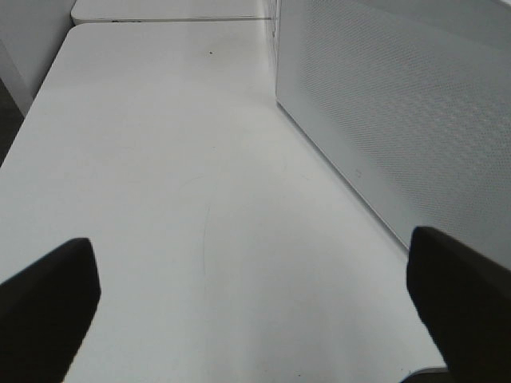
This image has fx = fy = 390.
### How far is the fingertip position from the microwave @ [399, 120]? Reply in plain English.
From the fingertips, the distance to the microwave @ [399, 120] comes to 26.4 cm.

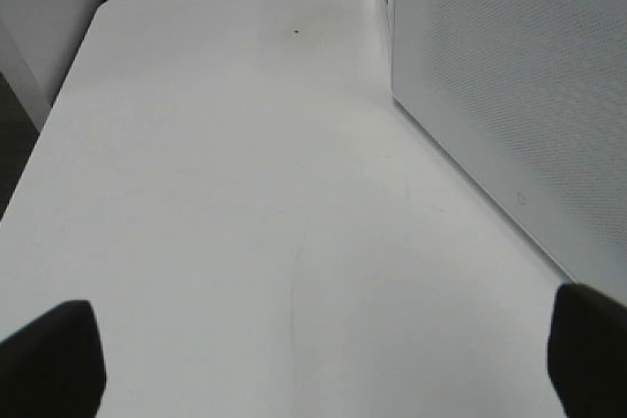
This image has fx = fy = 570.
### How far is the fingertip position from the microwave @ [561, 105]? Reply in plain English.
From the fingertips, the distance to the microwave @ [561, 105] comes to 27.8 cm.

